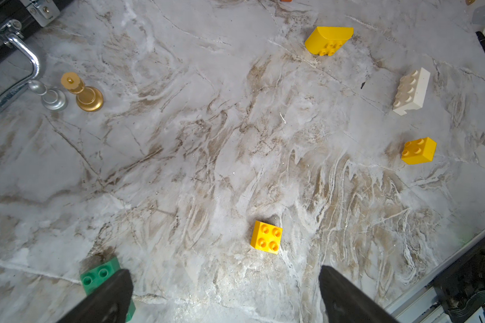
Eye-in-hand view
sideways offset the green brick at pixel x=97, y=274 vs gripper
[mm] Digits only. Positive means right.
-135
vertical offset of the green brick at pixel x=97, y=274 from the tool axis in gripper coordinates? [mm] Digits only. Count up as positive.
-96
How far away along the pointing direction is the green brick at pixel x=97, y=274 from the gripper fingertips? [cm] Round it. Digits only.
7
